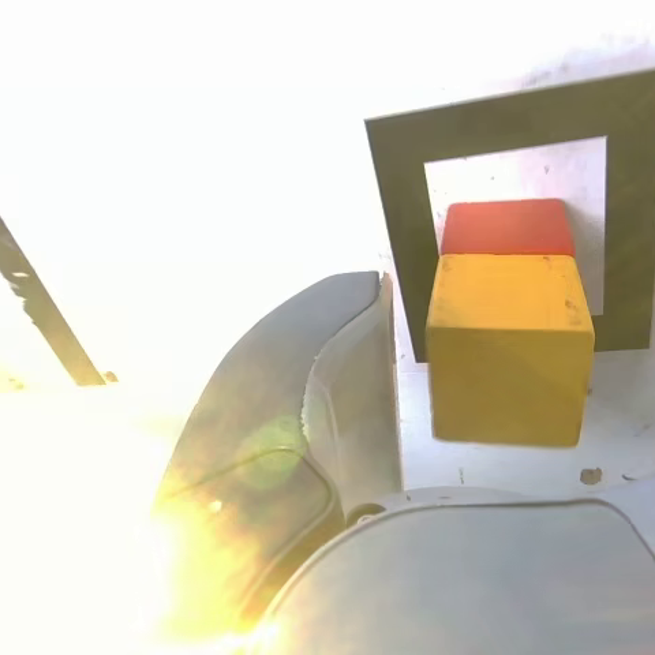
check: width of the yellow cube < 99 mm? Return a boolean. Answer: true
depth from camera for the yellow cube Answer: ~131 mm
